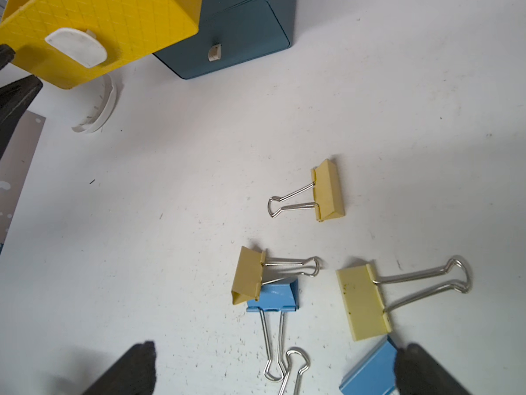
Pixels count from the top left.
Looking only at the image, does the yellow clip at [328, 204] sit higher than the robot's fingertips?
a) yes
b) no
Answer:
a)
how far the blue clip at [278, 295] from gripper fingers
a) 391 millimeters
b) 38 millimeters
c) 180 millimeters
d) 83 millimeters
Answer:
c)
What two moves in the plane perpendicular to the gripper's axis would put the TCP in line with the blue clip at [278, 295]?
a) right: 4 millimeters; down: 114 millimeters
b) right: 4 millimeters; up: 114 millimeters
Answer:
a)
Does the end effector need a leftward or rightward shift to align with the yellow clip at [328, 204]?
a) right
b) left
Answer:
a)
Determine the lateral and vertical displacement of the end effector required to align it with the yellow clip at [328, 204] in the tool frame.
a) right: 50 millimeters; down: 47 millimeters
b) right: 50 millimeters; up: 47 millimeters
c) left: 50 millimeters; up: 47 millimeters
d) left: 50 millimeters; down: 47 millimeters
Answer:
a)
